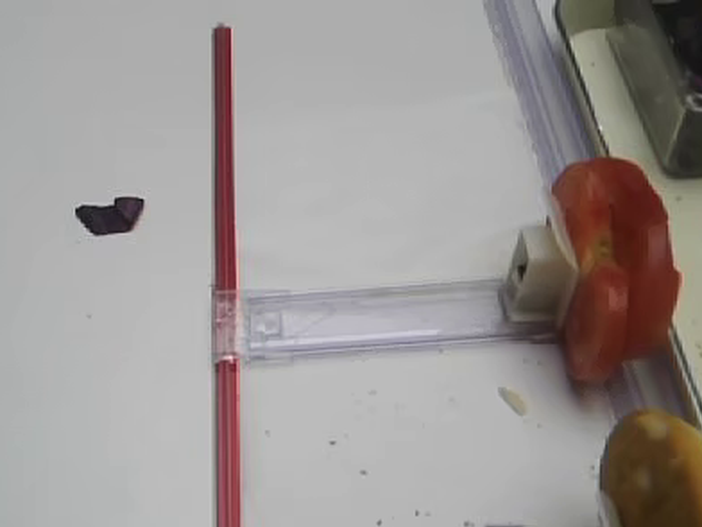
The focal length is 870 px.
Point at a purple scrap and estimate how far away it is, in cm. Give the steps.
Position in the image: (111, 215)
Endpoints: (81, 223), (142, 211)
Span in the image = √((142 − 81)² + (223 − 211)²) = 62 px
True span ≈ 3.2 cm
Distance = focal length × true span ÷ span in the image = 870 × 3.2 ÷ 62 = 44.9 cm
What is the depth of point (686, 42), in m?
0.456
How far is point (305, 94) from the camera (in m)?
0.491
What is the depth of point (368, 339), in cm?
39.7
